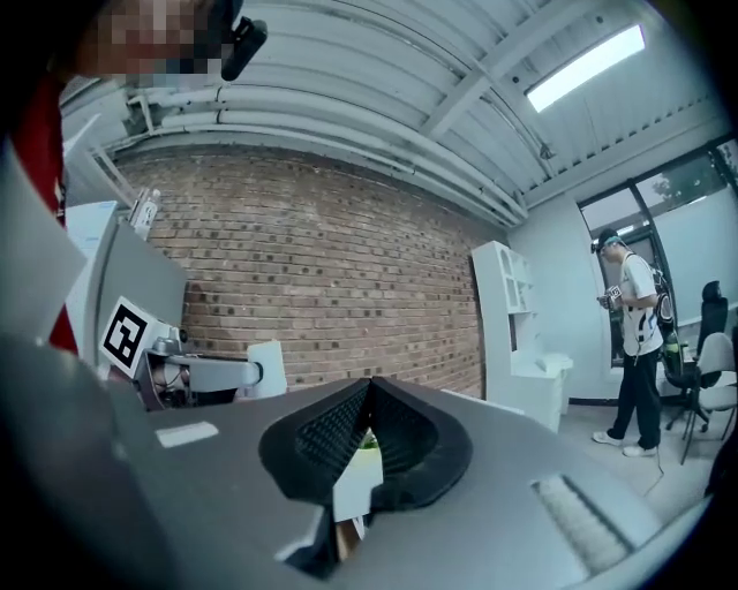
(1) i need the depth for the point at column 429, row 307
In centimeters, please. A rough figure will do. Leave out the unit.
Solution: 124
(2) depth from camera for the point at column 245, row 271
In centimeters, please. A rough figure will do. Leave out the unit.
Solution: 79
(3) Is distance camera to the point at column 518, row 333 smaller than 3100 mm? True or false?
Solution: True.
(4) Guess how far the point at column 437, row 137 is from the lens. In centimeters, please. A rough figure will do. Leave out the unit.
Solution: 110
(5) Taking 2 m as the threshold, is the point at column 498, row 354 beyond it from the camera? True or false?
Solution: False.
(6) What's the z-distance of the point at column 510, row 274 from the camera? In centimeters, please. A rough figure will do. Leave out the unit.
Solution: 134
